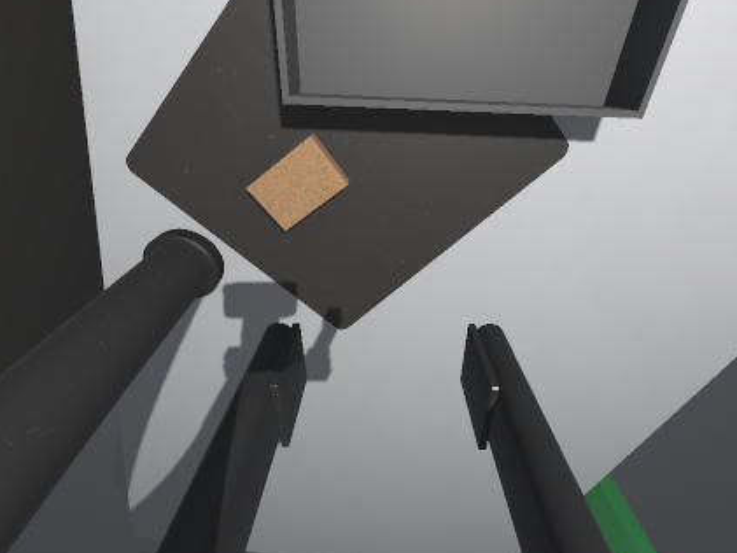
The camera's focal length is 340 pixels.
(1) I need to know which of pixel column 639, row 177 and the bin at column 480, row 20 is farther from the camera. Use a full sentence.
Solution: In this photo, of pixel column 639, row 177 and the bin at column 480, row 20, the more distant one is pixel column 639, row 177.
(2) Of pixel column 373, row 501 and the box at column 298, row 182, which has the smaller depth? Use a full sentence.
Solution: In the comparison between pixel column 373, row 501 and the box at column 298, row 182, the closer to the camera is the box at column 298, row 182.
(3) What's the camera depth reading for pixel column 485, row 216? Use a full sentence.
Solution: The photo places pixel column 485, row 216 at a depth of 40.5 cm.
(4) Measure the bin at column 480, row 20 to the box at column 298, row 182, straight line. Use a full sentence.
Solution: The vector from the bin at column 480, row 20 to the box at column 298, row 182 has a length of 22.9 cm.
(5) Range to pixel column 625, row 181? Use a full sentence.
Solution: From the look of it, pixel column 625, row 181 is 38.3 cm from the camera.
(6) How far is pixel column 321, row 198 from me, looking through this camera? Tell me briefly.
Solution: Pixel column 321, row 198 sits 37.4 cm from the camera.
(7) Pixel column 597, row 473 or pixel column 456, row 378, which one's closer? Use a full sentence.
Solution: In this photo, of pixel column 456, row 378 and pixel column 597, row 473, the one closer to the camera is pixel column 456, row 378.
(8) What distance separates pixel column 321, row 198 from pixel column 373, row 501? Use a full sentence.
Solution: A string stretched from pixel column 321, row 198 to pixel column 373, row 501 would measure 67.4 cm.
